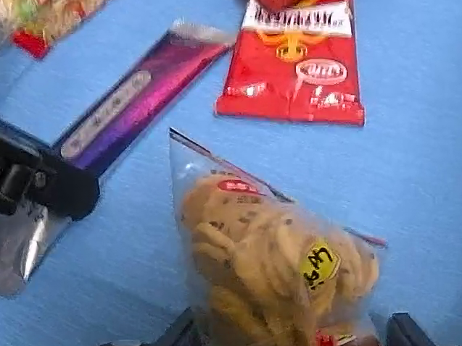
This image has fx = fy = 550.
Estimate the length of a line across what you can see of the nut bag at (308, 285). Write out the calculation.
Actual size: about 5.0 cm
Endpoints: (193, 297), (377, 278)
Size in pixels = sqrt((377 - 193)^2 + (297 - 278)^2) = 185 px
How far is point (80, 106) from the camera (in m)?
0.25
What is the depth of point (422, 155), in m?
0.23
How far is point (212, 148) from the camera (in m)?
0.23
